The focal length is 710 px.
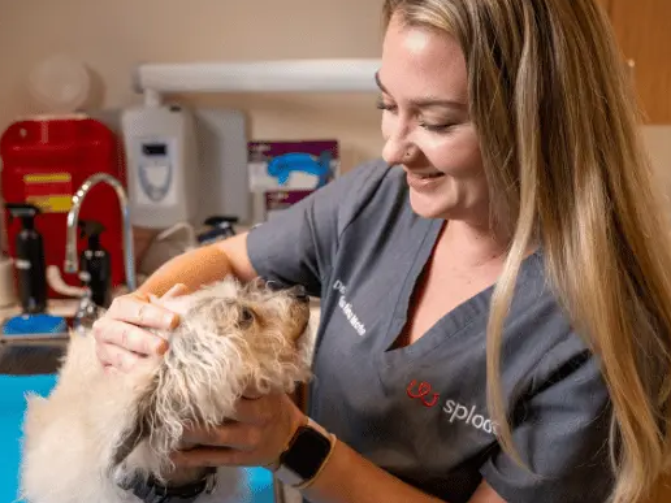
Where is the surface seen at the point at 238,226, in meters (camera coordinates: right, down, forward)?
(-0.32, -0.08, 2.31)

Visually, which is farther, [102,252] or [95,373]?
[102,252]

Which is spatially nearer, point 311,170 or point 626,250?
point 626,250

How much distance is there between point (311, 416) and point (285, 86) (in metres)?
1.07

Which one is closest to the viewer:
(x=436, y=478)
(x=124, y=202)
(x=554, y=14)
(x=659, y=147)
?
(x=554, y=14)

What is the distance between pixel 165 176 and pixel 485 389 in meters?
1.40

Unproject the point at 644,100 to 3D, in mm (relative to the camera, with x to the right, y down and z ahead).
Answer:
(828, -405, 1922)

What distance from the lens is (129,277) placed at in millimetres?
2008

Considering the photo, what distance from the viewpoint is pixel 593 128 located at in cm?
89

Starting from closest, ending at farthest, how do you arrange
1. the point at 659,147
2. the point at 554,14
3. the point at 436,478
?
the point at 554,14, the point at 436,478, the point at 659,147

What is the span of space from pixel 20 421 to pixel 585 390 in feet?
3.67

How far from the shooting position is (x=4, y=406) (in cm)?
152

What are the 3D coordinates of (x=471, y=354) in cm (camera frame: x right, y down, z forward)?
(19, 14, 101)

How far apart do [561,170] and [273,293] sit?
0.49 m

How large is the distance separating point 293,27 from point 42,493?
1.62 m

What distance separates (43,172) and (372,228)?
126 cm

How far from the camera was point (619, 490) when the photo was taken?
2.92ft

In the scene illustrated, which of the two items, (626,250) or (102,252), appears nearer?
(626,250)

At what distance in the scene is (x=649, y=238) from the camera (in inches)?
36.7

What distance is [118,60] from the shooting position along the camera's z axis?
7.14ft

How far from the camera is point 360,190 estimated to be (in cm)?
123

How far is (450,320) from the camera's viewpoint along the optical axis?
1.05 m

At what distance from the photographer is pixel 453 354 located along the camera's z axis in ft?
3.36
